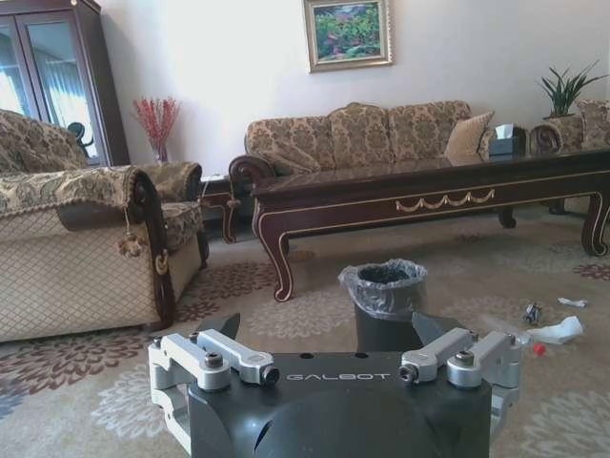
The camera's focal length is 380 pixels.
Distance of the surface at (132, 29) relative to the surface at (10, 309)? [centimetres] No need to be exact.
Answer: Best guess: 287 cm.
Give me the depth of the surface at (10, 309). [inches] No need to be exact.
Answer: It's roughly 56 in from the lens.
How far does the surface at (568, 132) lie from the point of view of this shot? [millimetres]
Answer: Roughly 2515 mm.
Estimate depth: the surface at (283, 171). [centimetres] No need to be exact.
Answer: Around 286 cm.
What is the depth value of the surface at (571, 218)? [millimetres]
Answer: Its depth is about 2548 mm.
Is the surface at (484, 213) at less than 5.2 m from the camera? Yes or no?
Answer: Yes.
